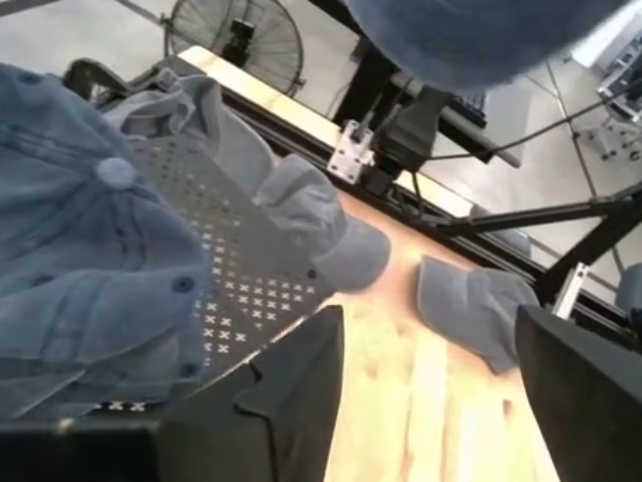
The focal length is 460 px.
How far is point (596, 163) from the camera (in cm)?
474.6
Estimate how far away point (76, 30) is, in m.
2.058
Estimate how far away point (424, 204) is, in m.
0.811
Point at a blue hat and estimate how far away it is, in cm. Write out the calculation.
Location: (87, 215)
Edges: (70, 93), (70, 401)
Apparent size = 401 - 93 = 308 px
Actual size ~ 15.9 cm
Distance from the camera = focal length * actual size / apparent size = 460 * 15.9 / 308 = 23.7 cm
